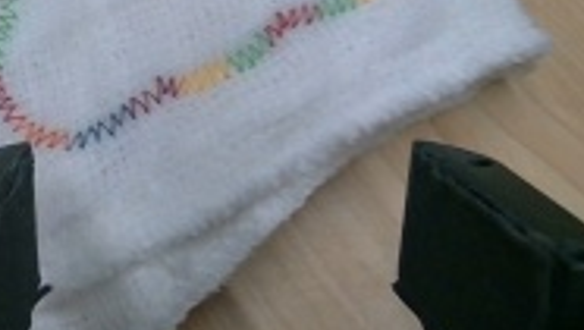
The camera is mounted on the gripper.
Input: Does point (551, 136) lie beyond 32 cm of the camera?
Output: No.
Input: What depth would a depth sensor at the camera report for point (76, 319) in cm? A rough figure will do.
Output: 11 cm.
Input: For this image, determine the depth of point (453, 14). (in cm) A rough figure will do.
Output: 15 cm.
